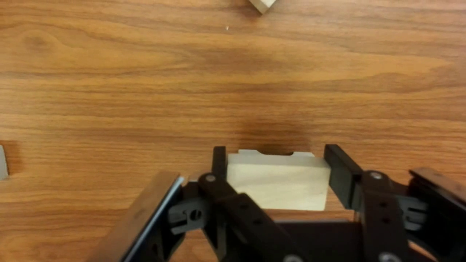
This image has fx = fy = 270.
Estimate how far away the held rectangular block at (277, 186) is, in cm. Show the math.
True size ≈ 3.4 cm
Edge pixels: (277, 208), (279, 155)
Size in the image = sqrt((279 - 277)^2 + (208 - 155)^2) = 53 px
Depth = focal length * true size / size in the image = 270 * 3.4 / 53 = 17.3 cm
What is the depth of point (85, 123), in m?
0.224
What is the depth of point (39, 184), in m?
0.239
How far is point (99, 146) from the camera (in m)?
0.230
